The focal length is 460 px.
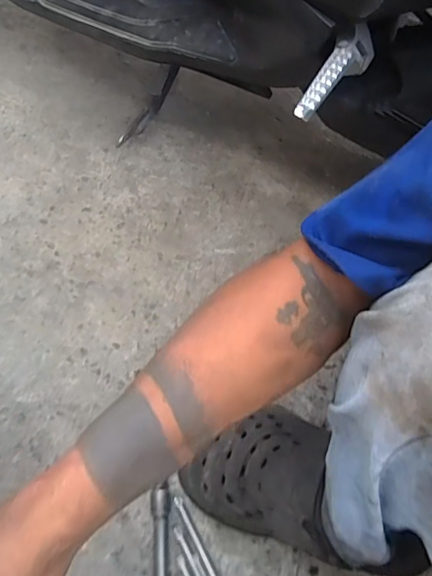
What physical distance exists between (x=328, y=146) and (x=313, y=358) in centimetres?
53.6

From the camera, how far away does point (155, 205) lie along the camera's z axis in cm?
72.1

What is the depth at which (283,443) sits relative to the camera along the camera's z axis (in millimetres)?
559

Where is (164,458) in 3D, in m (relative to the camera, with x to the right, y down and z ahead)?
(-0.029, 0.087, 0.313)

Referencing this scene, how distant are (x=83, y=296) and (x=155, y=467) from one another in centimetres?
40.6

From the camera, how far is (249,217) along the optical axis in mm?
718

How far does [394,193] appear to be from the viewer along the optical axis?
24.6cm

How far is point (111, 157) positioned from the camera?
750 mm

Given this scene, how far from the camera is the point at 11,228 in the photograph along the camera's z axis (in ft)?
2.31

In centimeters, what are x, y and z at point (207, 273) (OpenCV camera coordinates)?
(-1.2, -3.8, 69.1)

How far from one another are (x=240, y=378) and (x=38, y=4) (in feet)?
2.04

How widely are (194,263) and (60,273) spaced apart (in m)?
0.19

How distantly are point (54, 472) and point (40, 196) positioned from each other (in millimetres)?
527

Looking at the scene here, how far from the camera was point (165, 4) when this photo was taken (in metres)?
0.56

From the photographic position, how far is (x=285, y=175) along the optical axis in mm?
739

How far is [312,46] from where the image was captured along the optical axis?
0.40 meters

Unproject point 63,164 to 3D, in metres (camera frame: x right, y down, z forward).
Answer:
(-0.249, -0.214, 0.742)

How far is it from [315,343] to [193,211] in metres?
0.43
